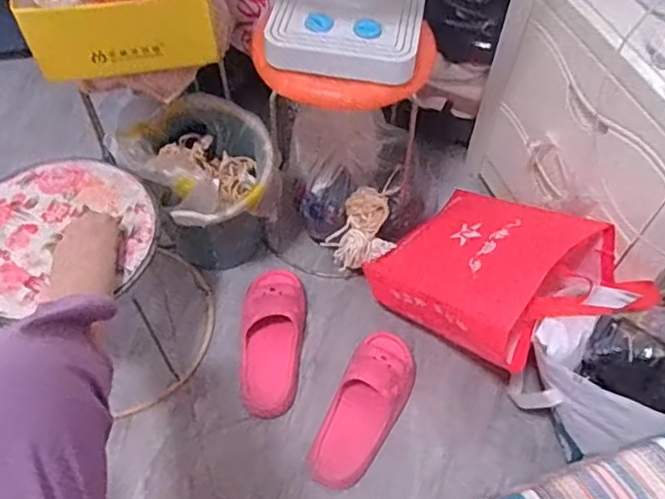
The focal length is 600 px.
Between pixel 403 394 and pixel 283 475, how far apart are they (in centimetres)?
23.7

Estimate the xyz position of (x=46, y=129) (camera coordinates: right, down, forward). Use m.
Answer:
(-0.681, -0.287, 1.445)

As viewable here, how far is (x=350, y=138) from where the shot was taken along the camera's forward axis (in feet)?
3.845

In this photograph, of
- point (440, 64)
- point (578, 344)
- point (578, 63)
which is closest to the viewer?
point (578, 344)

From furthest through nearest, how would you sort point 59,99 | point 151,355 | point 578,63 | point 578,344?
point 59,99
point 151,355
point 578,63
point 578,344

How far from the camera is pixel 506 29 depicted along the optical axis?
3.662 ft

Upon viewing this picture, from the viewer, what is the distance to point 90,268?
806 millimetres

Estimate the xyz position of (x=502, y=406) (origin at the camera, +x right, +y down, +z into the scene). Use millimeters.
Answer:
(298, 275, 1049)

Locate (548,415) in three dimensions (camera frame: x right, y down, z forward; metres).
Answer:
(0.373, 0.285, 1.028)

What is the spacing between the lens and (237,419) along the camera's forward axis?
1.025 m

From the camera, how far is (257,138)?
104.9 centimetres

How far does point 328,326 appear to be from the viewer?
1122 millimetres

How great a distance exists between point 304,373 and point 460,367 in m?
0.284

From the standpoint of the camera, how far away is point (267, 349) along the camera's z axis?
103.8 cm

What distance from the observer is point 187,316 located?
43.78 inches

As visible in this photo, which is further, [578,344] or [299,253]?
[299,253]

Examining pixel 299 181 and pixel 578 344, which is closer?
pixel 578 344

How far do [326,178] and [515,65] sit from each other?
411 millimetres

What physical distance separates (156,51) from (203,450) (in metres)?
0.629

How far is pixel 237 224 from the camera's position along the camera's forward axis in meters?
1.158

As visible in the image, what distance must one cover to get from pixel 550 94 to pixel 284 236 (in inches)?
21.87

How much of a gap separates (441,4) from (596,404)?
83.0 cm

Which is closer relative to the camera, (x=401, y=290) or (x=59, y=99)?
(x=401, y=290)
